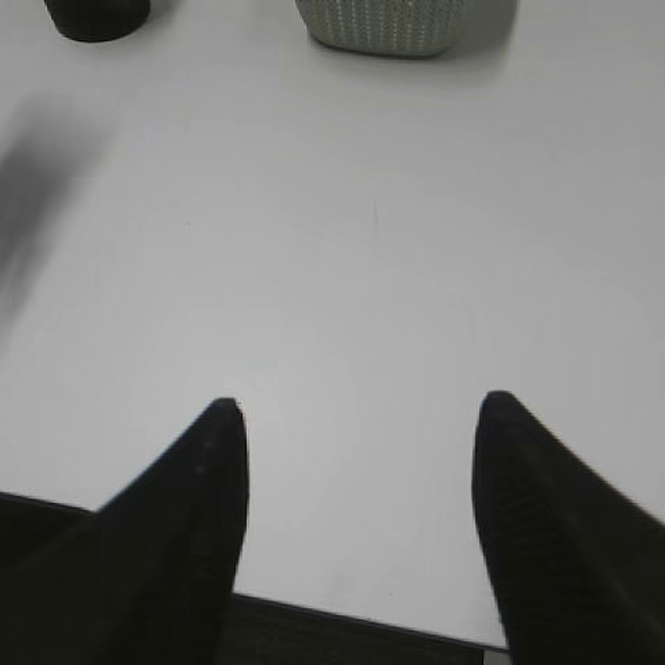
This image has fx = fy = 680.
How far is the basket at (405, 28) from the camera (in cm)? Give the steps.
Actual span ≈ 11.5 cm
Opposite edges: (308, 28), (463, 28)
Span in the image = 463 - 308 = 155 px
Depth = focal length · actual span / span in the image = 680 · 11.5 / 155 = 50.5 cm
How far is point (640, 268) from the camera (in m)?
0.412
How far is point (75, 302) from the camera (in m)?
0.402
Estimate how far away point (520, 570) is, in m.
0.096
